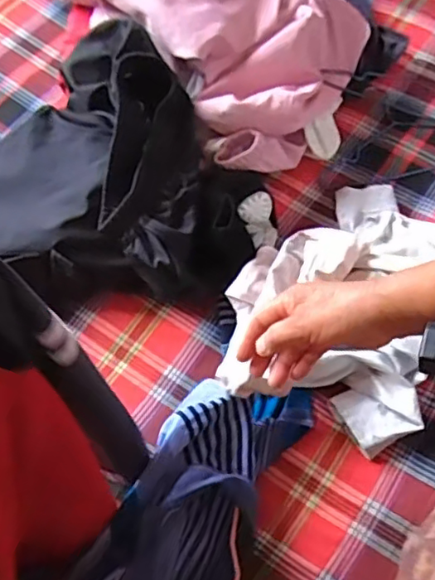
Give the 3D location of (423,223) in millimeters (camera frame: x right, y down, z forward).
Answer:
(271, -86, 791)

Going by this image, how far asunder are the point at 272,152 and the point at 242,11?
0.629ft

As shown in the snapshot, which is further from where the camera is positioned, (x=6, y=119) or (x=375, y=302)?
(x=6, y=119)

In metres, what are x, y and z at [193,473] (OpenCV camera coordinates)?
(-0.025, 0.190, 0.601)

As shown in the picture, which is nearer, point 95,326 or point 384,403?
point 384,403

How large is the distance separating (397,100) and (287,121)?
22.3cm

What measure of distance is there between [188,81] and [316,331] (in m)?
0.515

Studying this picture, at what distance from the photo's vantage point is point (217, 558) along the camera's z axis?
0.640 m

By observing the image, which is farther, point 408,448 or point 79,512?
point 408,448

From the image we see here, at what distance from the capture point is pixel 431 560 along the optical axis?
0.386 meters

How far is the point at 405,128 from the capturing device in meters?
0.900

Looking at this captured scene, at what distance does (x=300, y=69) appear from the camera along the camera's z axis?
82.5 cm

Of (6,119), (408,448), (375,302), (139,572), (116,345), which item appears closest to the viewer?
(375,302)

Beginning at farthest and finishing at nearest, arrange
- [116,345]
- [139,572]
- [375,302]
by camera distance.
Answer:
[116,345]
[139,572]
[375,302]

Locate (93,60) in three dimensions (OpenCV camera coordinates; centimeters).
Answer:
(-16.5, -30.2, 81.7)

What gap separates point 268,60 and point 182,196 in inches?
8.95

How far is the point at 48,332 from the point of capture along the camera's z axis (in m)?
0.449

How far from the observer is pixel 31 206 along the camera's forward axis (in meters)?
0.765

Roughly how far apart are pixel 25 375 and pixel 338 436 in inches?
15.61

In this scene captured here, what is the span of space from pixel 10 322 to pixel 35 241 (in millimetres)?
342

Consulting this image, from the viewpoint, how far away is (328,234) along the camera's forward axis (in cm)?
71.2

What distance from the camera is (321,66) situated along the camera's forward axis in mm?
884

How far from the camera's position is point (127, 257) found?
0.724 m
